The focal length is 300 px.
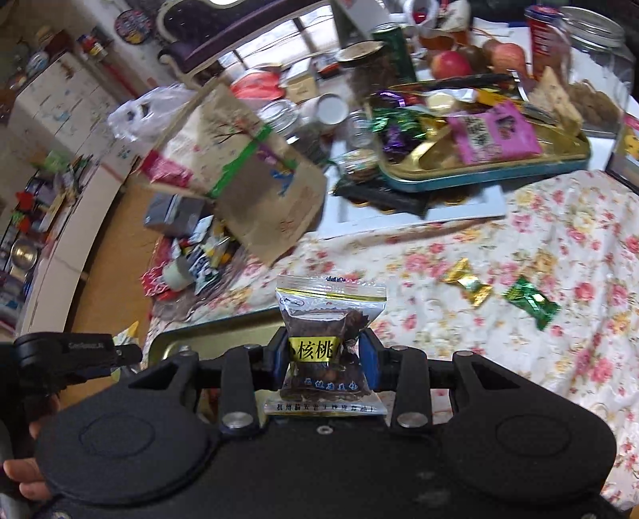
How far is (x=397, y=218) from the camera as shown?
0.34 meters

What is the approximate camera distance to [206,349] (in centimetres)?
37.3

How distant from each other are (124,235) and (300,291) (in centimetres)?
169.3

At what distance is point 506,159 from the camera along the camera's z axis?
278 millimetres

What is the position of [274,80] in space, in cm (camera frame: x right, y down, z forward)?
(-11.2, -39.1, 54.7)

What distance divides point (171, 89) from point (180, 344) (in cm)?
37.6

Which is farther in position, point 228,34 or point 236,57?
point 236,57

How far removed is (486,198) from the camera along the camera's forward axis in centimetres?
30.1

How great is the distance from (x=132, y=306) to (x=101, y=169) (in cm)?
117.5

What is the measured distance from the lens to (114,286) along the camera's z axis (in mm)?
1179

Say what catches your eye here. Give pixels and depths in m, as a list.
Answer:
- yellow label (324, 339): 0.113 m
- loose gold candy (467, 284): 0.275 m
- loose green candy (529, 298): 0.240 m

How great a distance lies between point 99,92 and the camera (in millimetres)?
1517

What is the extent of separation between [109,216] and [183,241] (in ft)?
5.77

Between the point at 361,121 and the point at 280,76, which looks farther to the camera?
the point at 280,76

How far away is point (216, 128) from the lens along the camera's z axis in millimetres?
334

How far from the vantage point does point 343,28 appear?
0.40 meters

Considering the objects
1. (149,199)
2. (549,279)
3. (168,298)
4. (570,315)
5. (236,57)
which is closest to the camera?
(570,315)

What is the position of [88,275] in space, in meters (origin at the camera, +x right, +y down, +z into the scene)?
(-1.470, 0.079, 1.402)
